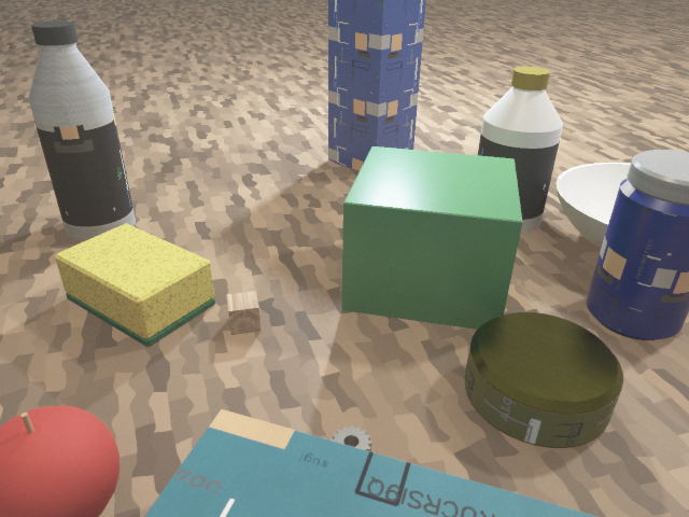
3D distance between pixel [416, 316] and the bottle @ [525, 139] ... 18.7 centimetres
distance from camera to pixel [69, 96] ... 42.9 centimetres
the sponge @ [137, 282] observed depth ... 36.7 centimetres
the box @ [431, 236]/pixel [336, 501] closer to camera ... pixel [336, 501]
